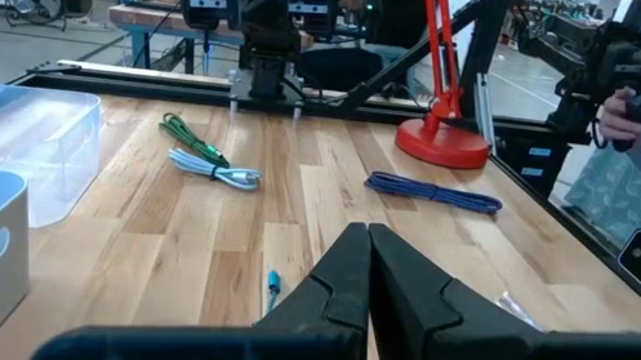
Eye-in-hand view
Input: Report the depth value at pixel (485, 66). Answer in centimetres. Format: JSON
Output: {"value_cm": 73.4}
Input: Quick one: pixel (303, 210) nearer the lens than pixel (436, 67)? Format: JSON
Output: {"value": true}
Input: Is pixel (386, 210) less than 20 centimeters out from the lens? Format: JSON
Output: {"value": false}
